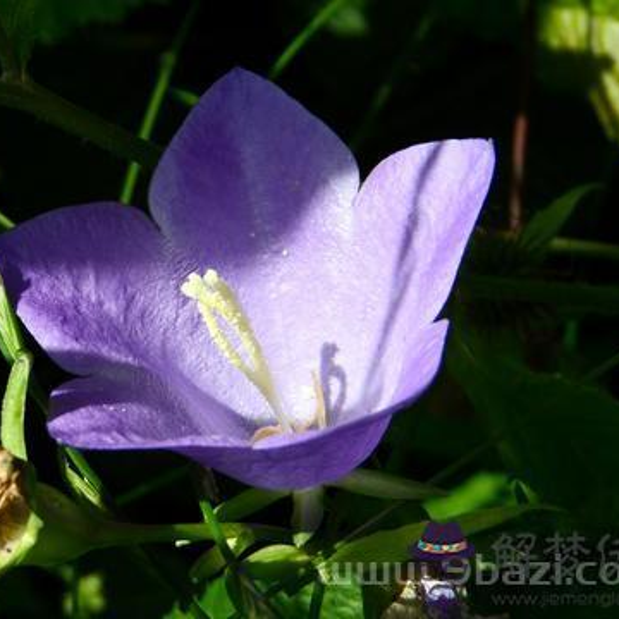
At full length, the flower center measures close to 1.7 centimeters.
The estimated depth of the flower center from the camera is 21.5 centimeters.
